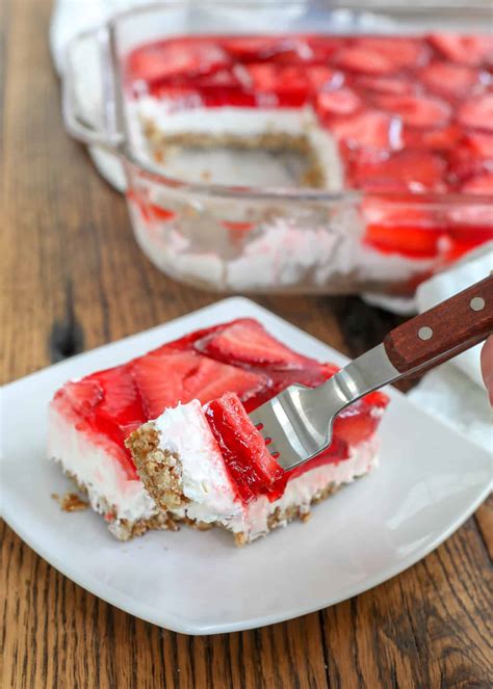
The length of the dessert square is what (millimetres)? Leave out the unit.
96
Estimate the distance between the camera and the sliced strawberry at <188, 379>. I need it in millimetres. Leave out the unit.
439
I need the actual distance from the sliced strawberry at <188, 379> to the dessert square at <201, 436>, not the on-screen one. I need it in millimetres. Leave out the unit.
47
